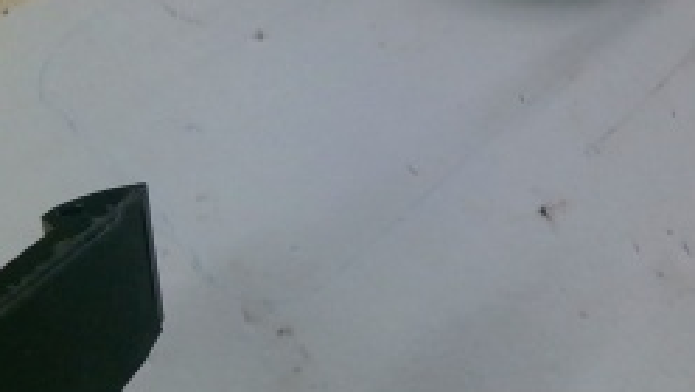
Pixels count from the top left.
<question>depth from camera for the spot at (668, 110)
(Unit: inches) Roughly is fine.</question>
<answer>11 inches</answer>
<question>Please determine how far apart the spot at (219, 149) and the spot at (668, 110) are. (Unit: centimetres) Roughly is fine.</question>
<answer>20 centimetres</answer>
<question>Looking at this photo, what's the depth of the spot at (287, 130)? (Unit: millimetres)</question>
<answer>265 millimetres</answer>
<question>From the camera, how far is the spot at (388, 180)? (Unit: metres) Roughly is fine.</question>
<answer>0.25 metres</answer>
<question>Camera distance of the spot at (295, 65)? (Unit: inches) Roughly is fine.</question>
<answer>11 inches</answer>
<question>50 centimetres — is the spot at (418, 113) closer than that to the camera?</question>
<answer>yes</answer>
